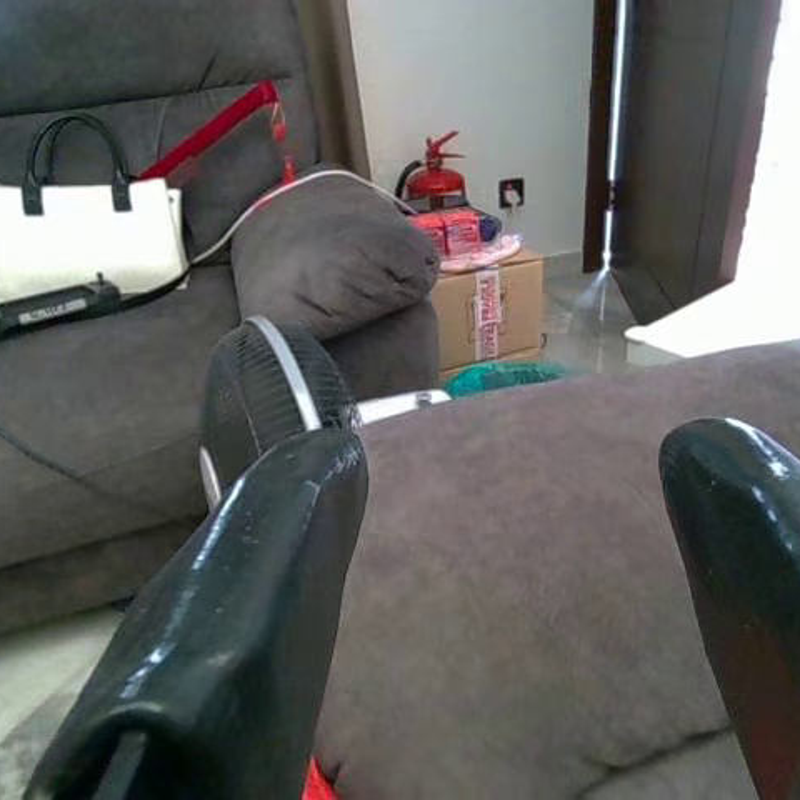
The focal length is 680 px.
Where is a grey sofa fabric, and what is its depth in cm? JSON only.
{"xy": [519, 659], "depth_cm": 37.5}
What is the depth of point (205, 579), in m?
0.062
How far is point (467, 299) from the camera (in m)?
1.170
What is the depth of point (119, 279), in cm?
105.1
